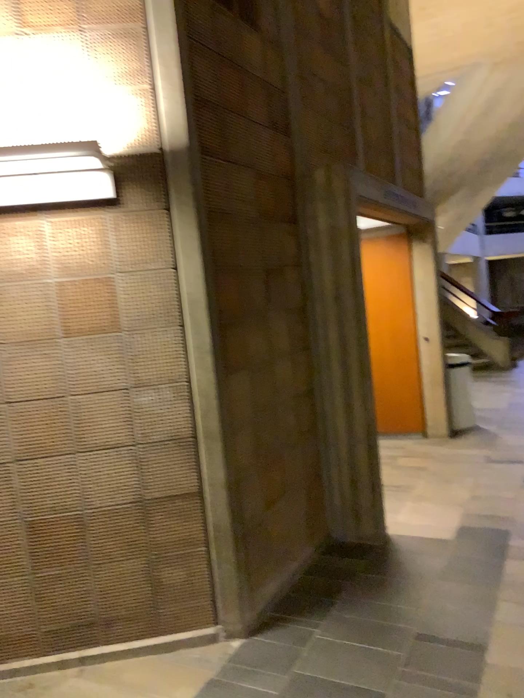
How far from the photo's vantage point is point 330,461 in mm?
3586

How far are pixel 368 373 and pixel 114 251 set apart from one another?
5.80 feet

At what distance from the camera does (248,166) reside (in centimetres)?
296

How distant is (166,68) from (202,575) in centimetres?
223

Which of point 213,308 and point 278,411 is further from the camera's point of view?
point 278,411

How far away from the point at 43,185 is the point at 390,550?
2.67 meters

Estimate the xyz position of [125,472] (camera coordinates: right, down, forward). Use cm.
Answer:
(-60, 57, 256)

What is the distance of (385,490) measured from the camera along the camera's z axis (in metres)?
4.32

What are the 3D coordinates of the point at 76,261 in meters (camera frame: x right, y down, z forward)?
(-0.79, -0.34, 2.48)

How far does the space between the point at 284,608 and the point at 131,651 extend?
2.44 feet

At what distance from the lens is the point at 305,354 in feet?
11.4

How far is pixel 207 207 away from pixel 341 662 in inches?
80.1

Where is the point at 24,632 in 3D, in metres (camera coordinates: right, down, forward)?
(-1.04, 1.28, 2.56)

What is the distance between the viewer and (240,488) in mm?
2730

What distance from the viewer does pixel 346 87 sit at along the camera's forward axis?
435 centimetres

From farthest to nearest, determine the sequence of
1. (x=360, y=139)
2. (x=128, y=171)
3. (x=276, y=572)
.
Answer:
(x=360, y=139), (x=276, y=572), (x=128, y=171)

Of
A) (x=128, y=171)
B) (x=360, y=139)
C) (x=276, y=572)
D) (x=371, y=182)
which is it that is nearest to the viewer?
(x=128, y=171)

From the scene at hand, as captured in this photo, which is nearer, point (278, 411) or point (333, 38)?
point (278, 411)

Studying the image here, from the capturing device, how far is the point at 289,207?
11.1 ft

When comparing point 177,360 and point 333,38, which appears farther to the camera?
point 333,38

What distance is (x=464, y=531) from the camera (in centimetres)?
356

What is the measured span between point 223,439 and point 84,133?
1.44 m

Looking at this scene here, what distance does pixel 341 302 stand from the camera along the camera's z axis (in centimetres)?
343
